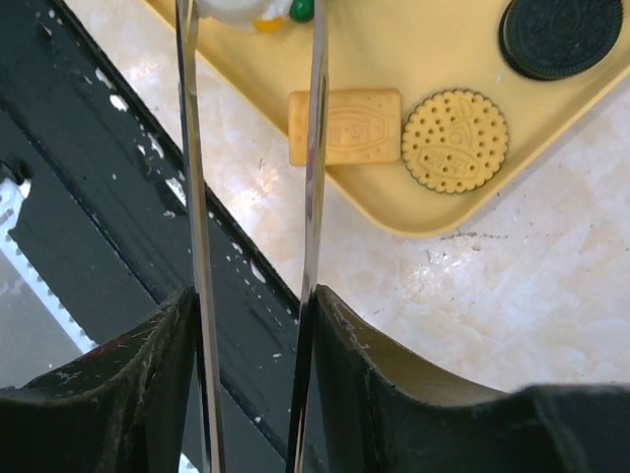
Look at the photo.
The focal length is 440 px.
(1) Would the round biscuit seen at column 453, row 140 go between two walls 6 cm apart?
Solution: Yes
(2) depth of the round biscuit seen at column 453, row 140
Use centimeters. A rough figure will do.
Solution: 21 cm
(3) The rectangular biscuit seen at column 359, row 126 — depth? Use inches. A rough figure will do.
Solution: 8 in
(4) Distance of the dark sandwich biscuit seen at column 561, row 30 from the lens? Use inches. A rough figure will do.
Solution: 7 in
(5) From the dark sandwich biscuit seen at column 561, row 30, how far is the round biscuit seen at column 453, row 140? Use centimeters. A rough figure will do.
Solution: 6 cm
